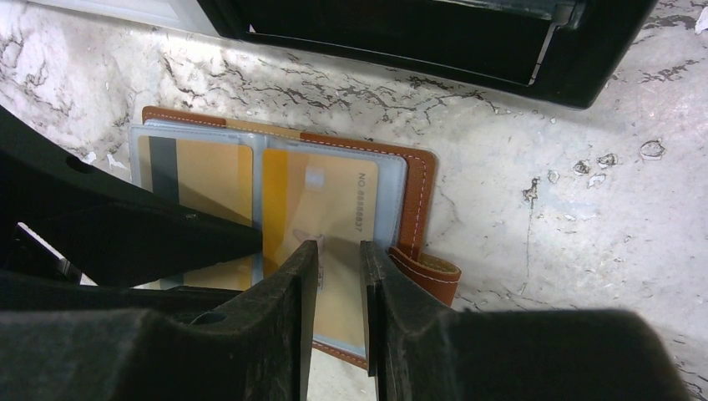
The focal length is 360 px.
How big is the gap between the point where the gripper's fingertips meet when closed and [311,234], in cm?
1.9

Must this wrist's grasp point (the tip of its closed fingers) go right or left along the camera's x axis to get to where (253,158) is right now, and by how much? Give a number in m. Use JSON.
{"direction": "left", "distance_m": 0.040}

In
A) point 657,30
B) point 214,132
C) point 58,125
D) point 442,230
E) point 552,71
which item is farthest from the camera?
point 58,125

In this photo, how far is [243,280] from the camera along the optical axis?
0.603 ft

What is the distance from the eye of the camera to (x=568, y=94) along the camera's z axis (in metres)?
0.087

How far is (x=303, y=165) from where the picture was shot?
15.7cm

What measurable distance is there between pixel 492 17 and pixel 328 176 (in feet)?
0.290

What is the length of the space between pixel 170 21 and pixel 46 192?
7.6cm

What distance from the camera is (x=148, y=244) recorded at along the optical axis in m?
0.150

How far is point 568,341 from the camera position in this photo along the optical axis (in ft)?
0.105

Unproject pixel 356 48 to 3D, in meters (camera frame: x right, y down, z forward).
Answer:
(0.000, -0.046, 0.107)

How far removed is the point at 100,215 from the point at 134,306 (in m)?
0.043

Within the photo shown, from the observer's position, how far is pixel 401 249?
0.150 metres

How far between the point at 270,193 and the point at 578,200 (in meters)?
0.122

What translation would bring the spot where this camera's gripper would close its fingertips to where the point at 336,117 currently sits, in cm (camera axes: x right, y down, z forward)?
(-0.2, -5.4, 0.2)

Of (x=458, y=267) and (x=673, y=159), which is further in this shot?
(x=458, y=267)

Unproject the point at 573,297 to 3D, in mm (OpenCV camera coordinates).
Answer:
(78, 34, 129)

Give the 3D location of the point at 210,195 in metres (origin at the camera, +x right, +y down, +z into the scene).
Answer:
(-0.071, -0.003, 0.174)

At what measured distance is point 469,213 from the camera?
0.138m

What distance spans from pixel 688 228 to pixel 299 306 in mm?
121

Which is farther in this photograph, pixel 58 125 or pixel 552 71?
pixel 58 125

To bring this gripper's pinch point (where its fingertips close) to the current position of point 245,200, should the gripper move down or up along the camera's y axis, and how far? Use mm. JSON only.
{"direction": "up", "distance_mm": 20}

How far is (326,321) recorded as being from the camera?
6.74 inches

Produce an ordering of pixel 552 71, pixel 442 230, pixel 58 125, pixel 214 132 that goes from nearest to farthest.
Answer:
pixel 552 71, pixel 442 230, pixel 214 132, pixel 58 125

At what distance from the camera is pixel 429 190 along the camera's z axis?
14.1 centimetres

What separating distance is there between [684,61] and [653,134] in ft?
0.069
